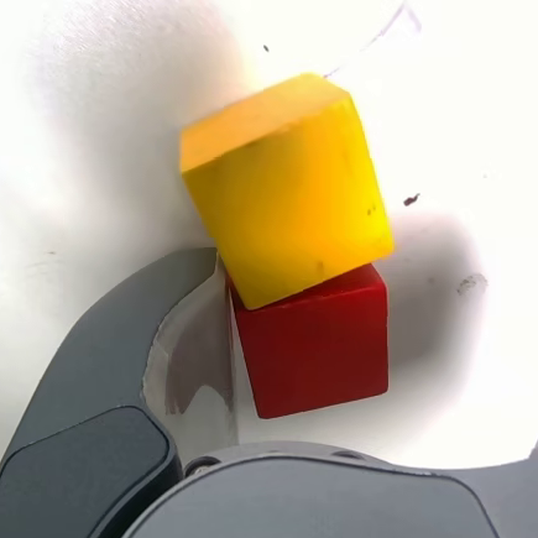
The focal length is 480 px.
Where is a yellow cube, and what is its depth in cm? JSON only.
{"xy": [277, 167], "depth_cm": 10.2}
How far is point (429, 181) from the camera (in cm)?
15.1
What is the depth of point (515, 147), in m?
0.147
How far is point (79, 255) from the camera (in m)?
0.155
